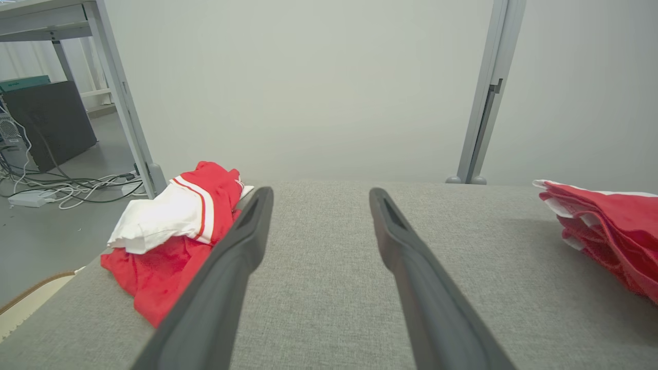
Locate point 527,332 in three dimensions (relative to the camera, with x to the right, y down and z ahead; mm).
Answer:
(153, 119, 187)

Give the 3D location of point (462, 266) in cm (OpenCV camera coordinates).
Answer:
(13.2, 8.7, 24.6)

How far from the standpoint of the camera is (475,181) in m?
0.702

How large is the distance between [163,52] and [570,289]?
911 millimetres

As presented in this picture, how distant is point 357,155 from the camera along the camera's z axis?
71.7 centimetres

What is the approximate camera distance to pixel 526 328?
19.0 cm

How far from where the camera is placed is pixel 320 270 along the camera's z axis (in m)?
0.252

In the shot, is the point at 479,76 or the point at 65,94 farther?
the point at 65,94

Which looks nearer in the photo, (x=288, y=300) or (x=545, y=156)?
(x=288, y=300)

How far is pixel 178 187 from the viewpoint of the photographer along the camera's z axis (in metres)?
0.329

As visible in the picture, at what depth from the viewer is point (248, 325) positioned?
8.06 inches

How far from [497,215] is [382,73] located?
425mm

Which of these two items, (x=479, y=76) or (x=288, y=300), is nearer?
(x=288, y=300)

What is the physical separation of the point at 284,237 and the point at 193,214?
0.337 feet

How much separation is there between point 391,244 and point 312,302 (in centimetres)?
16.9

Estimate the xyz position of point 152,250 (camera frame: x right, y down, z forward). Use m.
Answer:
(-0.172, 0.070, 0.239)

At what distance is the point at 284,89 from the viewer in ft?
2.167

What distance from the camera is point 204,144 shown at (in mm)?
772

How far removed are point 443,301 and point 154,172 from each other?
100.6 centimetres

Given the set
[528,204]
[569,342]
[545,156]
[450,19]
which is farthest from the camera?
[545,156]

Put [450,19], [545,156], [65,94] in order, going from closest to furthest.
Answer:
[450,19], [545,156], [65,94]

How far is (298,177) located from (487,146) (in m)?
0.531

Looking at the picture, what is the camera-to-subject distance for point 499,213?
0.329 meters
